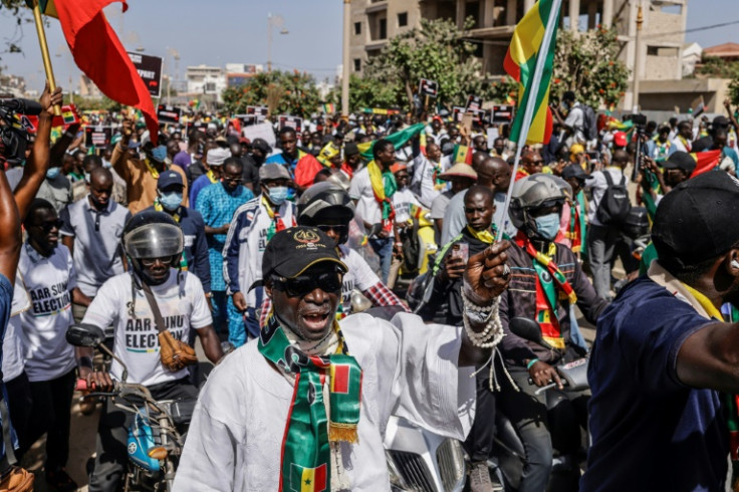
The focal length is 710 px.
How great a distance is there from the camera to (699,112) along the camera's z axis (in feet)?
55.1

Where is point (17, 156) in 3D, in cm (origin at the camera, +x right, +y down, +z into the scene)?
(-165, -42, 332)

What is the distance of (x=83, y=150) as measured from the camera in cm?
1528

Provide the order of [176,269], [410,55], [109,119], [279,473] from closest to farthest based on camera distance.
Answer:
[279,473], [176,269], [109,119], [410,55]

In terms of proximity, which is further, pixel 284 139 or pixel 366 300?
pixel 284 139

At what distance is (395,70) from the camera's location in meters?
35.4

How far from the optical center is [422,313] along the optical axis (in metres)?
4.83

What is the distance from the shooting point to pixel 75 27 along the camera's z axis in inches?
169

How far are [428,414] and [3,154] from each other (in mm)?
2166

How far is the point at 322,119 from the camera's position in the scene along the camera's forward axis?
2741cm

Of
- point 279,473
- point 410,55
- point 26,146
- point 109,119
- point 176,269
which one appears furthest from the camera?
point 410,55

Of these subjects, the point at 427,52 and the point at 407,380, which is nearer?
the point at 407,380

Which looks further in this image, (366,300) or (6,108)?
(366,300)

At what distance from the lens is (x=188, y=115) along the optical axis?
90.3ft

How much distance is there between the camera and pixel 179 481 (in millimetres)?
2318

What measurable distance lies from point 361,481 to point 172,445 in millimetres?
1478

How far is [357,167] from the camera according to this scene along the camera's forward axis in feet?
38.0

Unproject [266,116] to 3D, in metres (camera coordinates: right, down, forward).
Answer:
(-3.40, -4.26, 23.47)

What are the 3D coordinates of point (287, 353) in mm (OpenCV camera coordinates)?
(-271, 357, 2352)

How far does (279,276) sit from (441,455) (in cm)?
177

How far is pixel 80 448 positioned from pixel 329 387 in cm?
419

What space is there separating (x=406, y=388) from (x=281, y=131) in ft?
28.9

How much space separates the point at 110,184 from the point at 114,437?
127 inches
